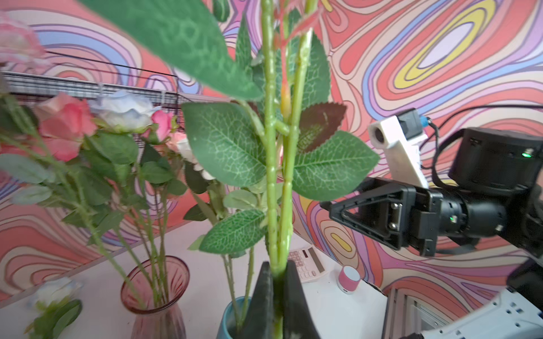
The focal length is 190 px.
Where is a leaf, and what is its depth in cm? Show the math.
Location: (340, 172)
Edge pixels: (294, 190), (369, 147)
Span in pixels = √((369 − 294)² + (190 − 147)²) = 86 px
Actual span ≈ 3.7 cm
Depth = focal length × actual span ÷ span in pixels = 190 × 3.7 ÷ 86 = 8.2 cm
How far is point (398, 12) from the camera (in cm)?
54.8
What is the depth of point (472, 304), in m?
0.566
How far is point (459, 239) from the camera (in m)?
0.230
